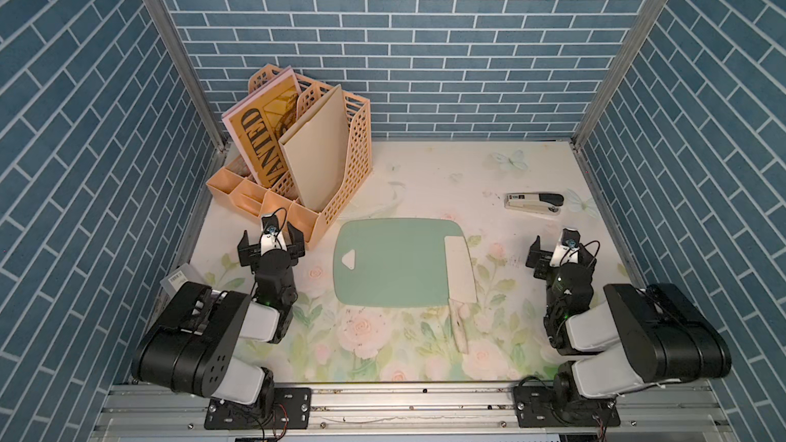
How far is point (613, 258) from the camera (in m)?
0.978
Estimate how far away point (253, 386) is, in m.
0.625
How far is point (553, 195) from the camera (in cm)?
104.7
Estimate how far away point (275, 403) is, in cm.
75.0
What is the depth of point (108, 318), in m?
0.769
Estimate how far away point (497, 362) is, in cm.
81.4
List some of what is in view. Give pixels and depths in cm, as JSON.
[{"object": "peach plastic file organizer", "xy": [268, 72], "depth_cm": 104.8}, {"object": "beige folder", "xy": [316, 149], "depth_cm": 95.7}, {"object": "aluminium front rail", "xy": [346, 412], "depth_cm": 77.2}, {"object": "yellow wanted poster book", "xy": [256, 122], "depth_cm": 92.3}]
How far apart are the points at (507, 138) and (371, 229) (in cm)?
56.9
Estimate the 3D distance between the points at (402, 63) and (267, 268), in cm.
66.1
